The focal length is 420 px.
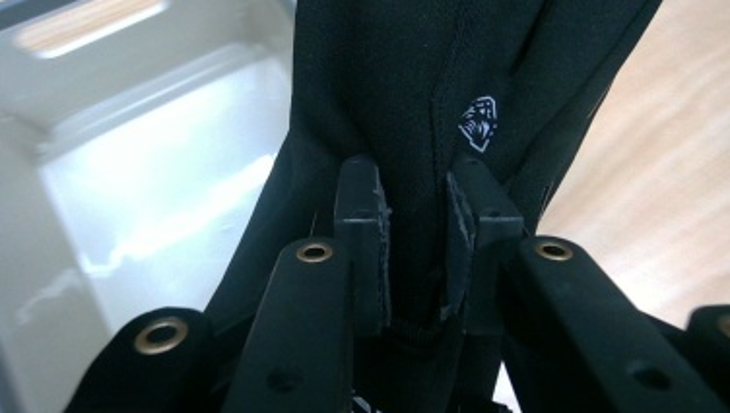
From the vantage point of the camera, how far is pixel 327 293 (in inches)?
2.59

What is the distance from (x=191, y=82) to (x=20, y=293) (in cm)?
16.5

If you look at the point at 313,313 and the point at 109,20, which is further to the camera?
the point at 109,20

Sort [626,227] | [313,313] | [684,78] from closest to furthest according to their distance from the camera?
[313,313]
[626,227]
[684,78]

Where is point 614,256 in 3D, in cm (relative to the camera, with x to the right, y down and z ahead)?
(17.0, 3.4, 28.0)

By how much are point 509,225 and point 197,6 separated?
0.270m

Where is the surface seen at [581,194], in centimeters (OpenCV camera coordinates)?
(15.3, -0.8, 29.0)

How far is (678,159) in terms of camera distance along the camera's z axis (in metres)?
0.299

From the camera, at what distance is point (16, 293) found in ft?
0.707

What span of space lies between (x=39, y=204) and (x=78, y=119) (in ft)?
0.209

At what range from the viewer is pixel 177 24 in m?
0.275

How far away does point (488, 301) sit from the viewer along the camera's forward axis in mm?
83

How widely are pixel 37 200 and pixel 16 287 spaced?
70 mm

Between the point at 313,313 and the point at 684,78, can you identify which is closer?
the point at 313,313

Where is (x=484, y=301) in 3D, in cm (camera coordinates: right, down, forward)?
(2.4, 1.9, 8.3)

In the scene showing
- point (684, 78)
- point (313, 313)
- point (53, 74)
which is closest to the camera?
point (313, 313)

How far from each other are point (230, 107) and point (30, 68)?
11.1 cm

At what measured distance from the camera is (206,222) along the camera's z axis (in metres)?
0.276

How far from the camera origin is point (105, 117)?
0.961 ft

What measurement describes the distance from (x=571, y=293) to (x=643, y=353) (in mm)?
13

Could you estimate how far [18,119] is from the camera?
0.878 ft

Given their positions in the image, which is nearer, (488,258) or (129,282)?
(488,258)

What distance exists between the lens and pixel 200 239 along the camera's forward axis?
0.897ft
